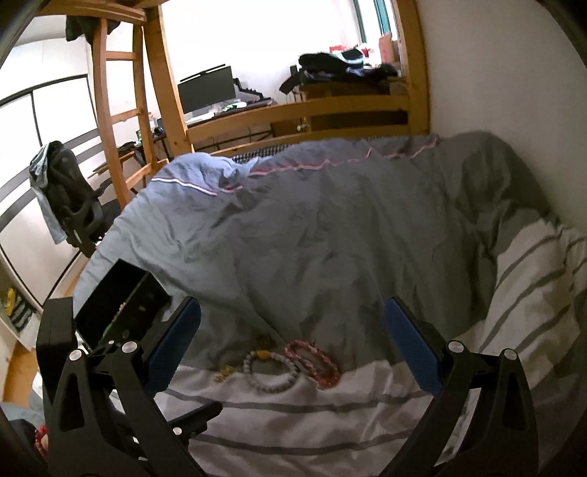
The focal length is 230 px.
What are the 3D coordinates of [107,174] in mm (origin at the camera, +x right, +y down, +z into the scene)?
(-1969, -661, 1728)

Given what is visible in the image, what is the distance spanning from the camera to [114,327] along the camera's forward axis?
9.50 inches

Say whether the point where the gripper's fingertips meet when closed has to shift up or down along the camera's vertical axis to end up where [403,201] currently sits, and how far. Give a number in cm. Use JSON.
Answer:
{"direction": "up", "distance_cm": 10.0}

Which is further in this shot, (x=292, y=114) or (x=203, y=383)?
(x=292, y=114)

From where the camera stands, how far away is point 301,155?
0.650m

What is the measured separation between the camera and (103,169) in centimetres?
147.6

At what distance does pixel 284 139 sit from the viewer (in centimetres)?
89.4

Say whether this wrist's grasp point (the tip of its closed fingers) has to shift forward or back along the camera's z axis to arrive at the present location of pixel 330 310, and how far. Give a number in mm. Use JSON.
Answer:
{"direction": "forward", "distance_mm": 147}

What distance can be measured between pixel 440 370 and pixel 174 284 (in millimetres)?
400

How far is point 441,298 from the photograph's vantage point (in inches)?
9.14

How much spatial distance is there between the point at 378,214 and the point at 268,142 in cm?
67.2

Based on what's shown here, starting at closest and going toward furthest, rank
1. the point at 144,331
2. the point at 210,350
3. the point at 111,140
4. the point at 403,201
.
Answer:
1. the point at 210,350
2. the point at 144,331
3. the point at 403,201
4. the point at 111,140

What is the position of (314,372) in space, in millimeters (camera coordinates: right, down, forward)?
(23, 150, 219)

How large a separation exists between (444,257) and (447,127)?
79.1 cm

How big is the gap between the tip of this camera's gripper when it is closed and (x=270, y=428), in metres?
0.165

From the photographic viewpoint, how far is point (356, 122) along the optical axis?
35.72 inches

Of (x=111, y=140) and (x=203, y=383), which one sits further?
(x=111, y=140)

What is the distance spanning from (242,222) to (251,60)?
193.7 cm

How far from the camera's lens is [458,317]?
20.7 centimetres

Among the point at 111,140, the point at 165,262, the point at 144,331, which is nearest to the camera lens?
the point at 144,331

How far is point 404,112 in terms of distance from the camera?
2.819 feet

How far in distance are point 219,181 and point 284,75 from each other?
162.7cm

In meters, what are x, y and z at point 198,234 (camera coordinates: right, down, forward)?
(-0.209, -0.006, 0.468)

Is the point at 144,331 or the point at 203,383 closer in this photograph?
the point at 203,383

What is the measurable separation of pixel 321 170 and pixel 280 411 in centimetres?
54.5

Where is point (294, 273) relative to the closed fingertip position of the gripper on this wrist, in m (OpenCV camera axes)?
(0.000, 0.018, 0.217)

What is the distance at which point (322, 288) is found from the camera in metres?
0.305
